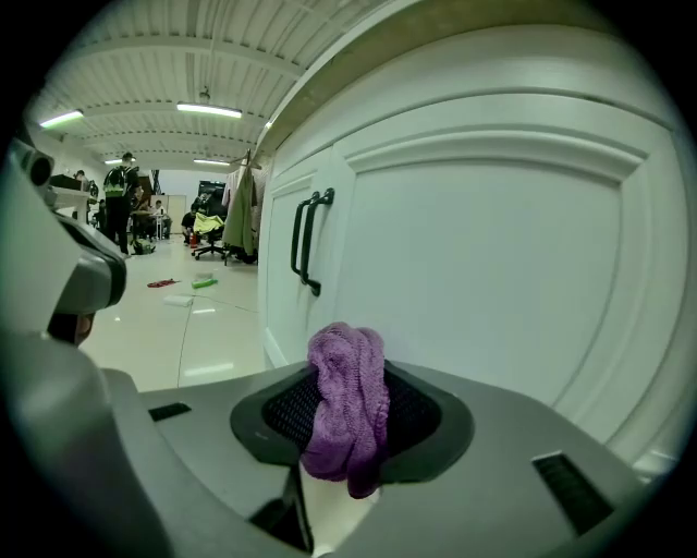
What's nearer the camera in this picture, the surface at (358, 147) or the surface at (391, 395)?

The surface at (391, 395).

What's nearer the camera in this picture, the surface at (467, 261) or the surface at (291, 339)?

The surface at (467, 261).

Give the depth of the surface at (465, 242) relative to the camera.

3.2 inches.

